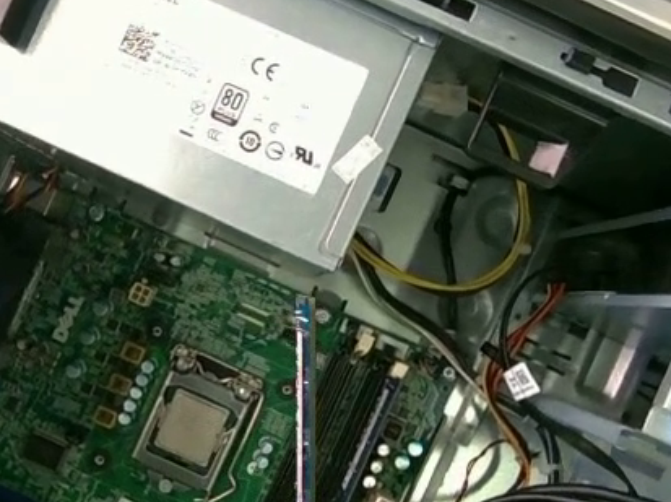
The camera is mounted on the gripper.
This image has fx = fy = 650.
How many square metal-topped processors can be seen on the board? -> There is one processor on the board.
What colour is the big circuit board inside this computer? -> The circuit board is green.
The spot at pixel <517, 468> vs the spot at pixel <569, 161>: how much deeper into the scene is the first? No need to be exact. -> 0.15m behind.
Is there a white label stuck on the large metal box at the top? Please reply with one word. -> Yes
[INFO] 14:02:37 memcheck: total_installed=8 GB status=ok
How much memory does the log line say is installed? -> The log line says 8 GB is installed.
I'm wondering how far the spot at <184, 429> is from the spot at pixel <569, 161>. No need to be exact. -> My estimate is 0.22m.
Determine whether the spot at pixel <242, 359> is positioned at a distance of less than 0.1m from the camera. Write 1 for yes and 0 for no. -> 0
